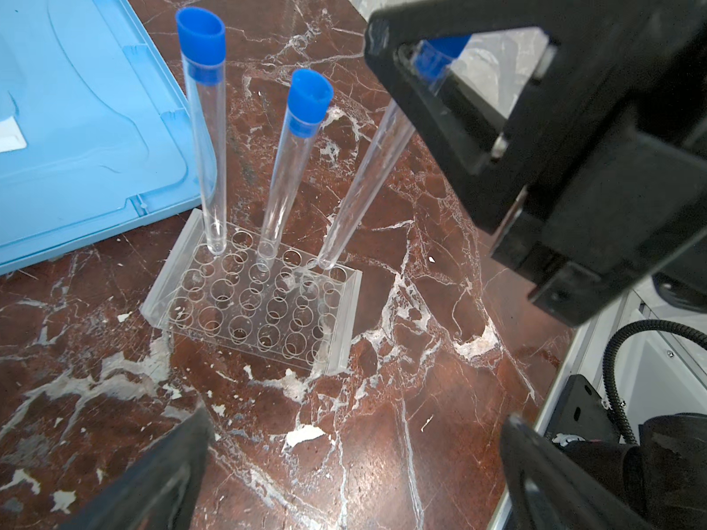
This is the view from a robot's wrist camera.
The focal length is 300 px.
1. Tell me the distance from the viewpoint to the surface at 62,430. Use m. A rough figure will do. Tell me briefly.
Around 0.17m.
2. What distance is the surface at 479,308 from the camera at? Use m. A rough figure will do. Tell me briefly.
I'd estimate 0.32m.
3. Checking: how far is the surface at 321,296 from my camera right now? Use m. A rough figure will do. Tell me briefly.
Close to 0.26m.
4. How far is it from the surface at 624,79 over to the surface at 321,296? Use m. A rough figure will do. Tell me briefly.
It's about 0.22m.
